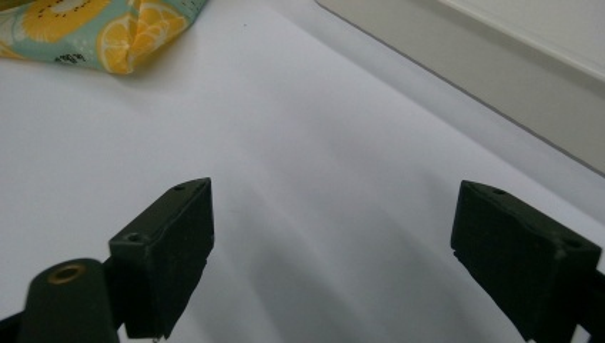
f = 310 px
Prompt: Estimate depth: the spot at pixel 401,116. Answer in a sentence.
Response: From the viewpoint of this photo, the spot at pixel 401,116 is 14.2 cm away.

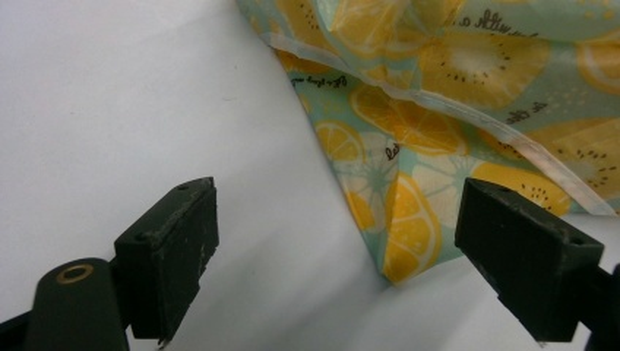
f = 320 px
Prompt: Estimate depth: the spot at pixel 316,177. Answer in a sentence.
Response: From the viewpoint of this photo, the spot at pixel 316,177 is 14.0 cm away.

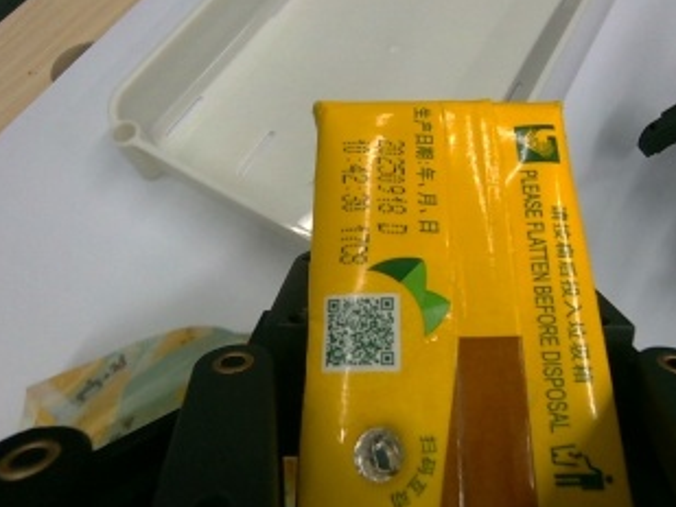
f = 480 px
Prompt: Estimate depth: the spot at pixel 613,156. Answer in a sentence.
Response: From the viewpoint of this photo, the spot at pixel 613,156 is 28.1 cm away.

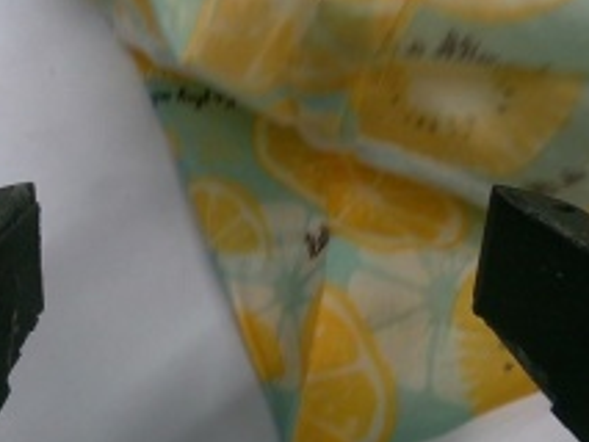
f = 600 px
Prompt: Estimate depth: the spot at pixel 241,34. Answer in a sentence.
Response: From the viewpoint of this photo, the spot at pixel 241,34 is 10.6 cm away.

